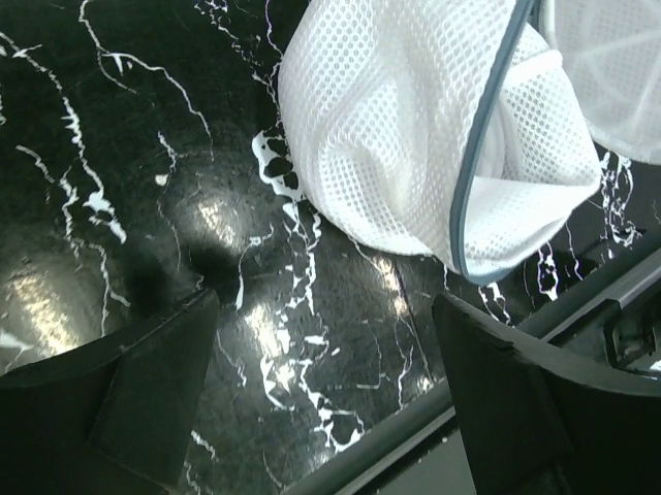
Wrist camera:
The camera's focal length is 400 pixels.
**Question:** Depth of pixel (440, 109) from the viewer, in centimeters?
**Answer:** 16.5 cm.

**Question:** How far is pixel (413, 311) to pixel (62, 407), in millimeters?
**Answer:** Just about 233 mm.

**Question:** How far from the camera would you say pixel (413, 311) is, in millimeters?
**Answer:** The camera is 275 mm from pixel (413, 311).

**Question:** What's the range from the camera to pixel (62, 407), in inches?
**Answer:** Close to 2.6 in.

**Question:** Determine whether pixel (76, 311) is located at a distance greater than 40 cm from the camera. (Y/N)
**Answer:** N

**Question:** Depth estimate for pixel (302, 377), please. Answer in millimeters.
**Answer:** That's 243 mm.

